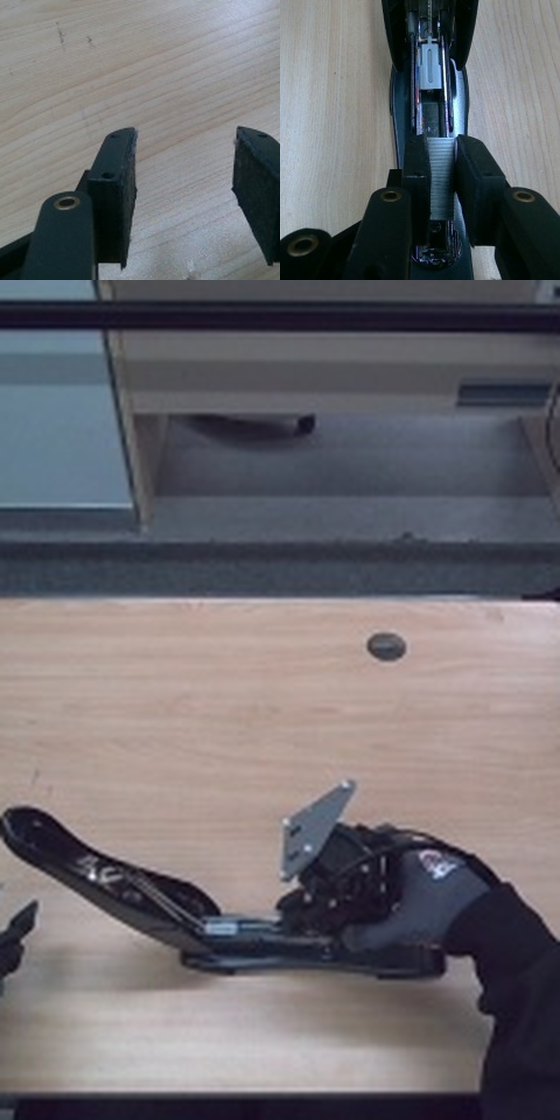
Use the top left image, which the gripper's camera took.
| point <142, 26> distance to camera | 23.8 centimeters |
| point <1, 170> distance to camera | 18.6 centimeters |
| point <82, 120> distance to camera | 19.6 centimeters |
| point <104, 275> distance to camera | 14.4 centimeters |
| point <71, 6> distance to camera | 26.8 centimeters |
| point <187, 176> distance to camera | 16.3 centimeters |
